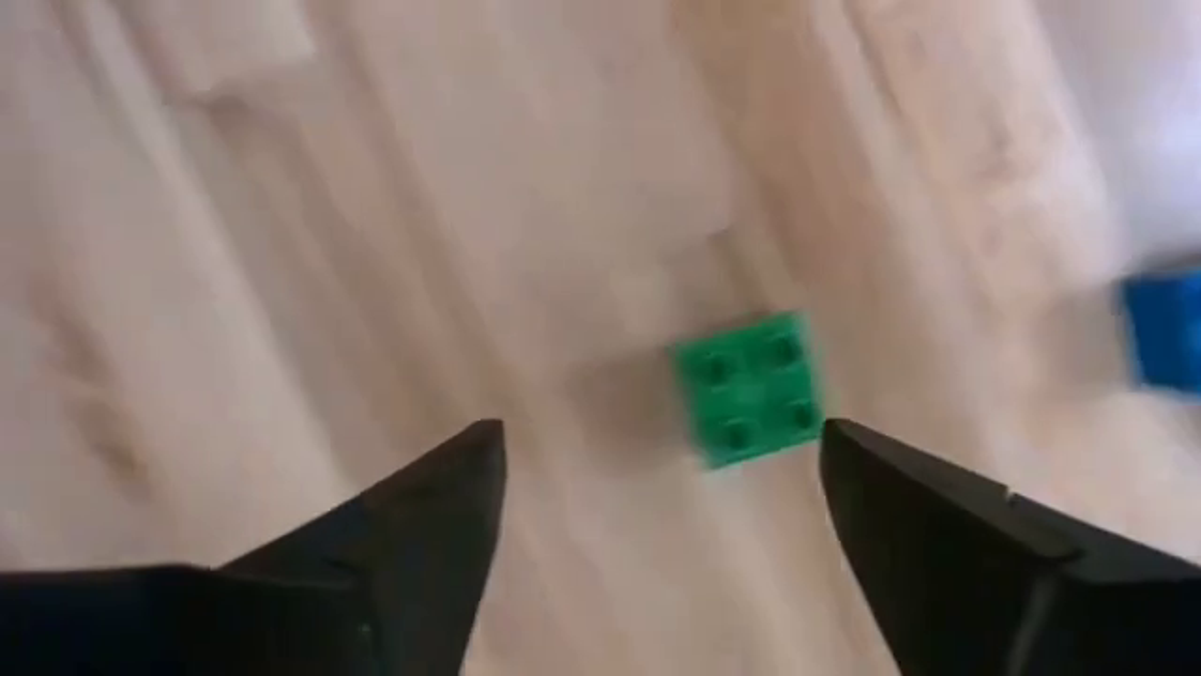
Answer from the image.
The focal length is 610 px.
1. If the image is cropped to the columns between its right edge and the small blue block at (x=1160, y=293)'s center, is the small square green block at (x=744, y=368)'s center inside the crop?
no
2. Wiping the photo from its left edge toward its right edge, which gets reached sooner, the small square green block at (x=744, y=368) or the small blue block at (x=1160, y=293)?
the small square green block
